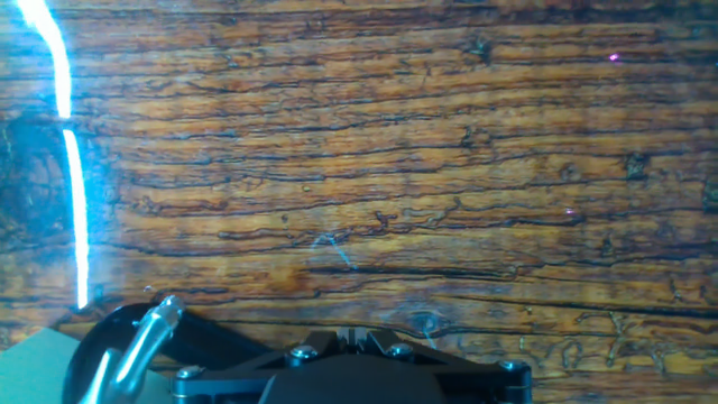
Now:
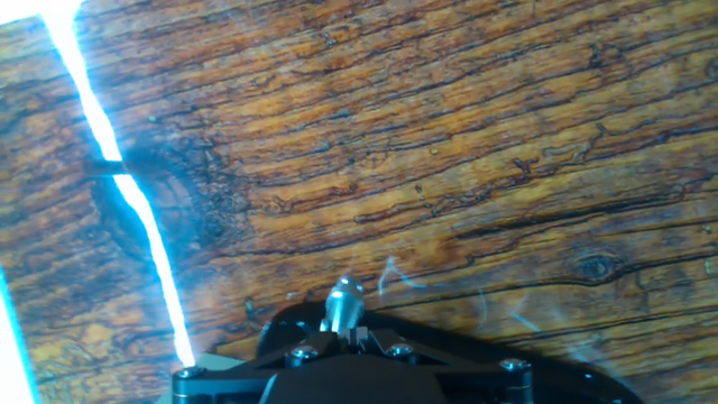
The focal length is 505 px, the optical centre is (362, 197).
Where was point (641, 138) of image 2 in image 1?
[490, 218]
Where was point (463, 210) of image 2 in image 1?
[321, 247]
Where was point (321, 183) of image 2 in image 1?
[194, 193]
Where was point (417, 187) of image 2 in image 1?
[284, 218]
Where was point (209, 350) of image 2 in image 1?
[52, 326]
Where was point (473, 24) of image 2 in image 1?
[367, 82]
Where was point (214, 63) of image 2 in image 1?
[115, 57]
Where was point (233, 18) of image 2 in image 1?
[143, 19]
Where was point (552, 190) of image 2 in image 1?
[403, 246]
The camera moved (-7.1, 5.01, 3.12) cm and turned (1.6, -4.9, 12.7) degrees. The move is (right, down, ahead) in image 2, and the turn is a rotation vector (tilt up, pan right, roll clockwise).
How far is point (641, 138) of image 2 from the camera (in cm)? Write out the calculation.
In image 1: (490, 218)
Lens distortion: small
With the camera's turn undone = (490, 218) rotated by (-1.6, 4.9, -12.7) degrees = (540, 198)
Parallax in x = 540 − 641 = -101 px
Pixels from centre = 540 − 362 = 178 px
Depth = (focal length × move right − pixels from centre × move ahead) ÷ parallax = (505 × (-7.1) − 178 × 3.12) ÷ (-101) = (-3585.5 − 555.36) ÷ (-101) = -4140.86 ÷ (-101) = 41.0 cm
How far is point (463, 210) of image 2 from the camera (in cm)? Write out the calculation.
In image 1: (321, 247)
Lens distortion: small
With the camera's turn undone = (321, 247) rotated by (-1.6, 4.9, -12.7) degrees = (377, 264)
Parallax in x = 377 − 463 = -86 px
Pixels from centre = 377 − 362 = 15 px
Depth = (focal length × move right − pixels from centre × move ahead) ÷ parallax = (505 × (-7.1) − 15 × 3.12) ÷ (-86) = (-3585.5 − 46.8) ÷ (-86) = -3632.3 ÷ (-86) = 42.2 cm
